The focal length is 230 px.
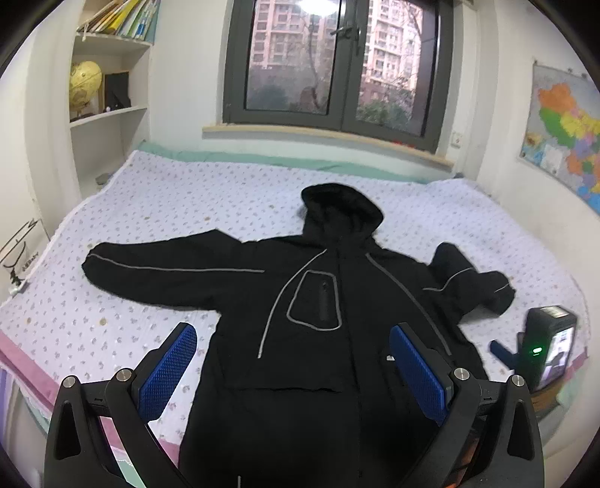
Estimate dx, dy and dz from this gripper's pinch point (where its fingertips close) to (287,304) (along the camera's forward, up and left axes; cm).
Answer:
(26.7, -4.8, 1.6)

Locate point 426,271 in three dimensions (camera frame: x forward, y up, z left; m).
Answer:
(0.535, -0.038, -0.334)

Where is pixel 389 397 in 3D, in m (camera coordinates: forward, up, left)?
(0.276, -0.206, -0.137)

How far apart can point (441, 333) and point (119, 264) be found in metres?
0.660

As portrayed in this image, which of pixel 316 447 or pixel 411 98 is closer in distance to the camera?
pixel 316 447

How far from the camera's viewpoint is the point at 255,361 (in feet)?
0.985

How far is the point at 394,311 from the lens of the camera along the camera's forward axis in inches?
16.59

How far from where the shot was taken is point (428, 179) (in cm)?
100.3

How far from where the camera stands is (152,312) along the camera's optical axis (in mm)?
343

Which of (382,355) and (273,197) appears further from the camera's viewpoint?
(273,197)

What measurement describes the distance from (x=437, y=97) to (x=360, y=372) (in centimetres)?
129.8

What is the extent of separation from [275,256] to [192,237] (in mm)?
185

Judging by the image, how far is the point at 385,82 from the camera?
0.834 metres

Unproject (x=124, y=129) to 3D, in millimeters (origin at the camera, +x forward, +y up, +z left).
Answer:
(780, 626, 846)

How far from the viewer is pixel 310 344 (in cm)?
34.1

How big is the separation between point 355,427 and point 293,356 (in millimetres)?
138

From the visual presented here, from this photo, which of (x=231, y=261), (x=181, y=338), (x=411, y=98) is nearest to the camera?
(x=181, y=338)

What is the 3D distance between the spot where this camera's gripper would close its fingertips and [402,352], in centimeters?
6.3

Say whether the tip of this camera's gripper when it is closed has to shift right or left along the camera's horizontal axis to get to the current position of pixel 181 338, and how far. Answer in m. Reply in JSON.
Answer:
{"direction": "left", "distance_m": 0.051}

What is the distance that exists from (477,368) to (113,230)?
87.1cm

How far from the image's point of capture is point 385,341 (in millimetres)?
364

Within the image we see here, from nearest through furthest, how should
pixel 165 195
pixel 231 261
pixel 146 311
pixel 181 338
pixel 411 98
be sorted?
pixel 181 338
pixel 146 311
pixel 231 261
pixel 165 195
pixel 411 98

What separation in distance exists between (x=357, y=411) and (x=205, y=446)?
0.203m

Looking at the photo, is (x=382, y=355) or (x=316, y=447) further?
(x=382, y=355)

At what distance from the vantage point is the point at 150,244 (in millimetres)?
423

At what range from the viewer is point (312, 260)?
0.500m

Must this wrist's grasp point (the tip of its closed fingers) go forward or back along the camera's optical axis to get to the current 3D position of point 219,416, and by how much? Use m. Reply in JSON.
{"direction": "forward", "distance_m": 0.085}
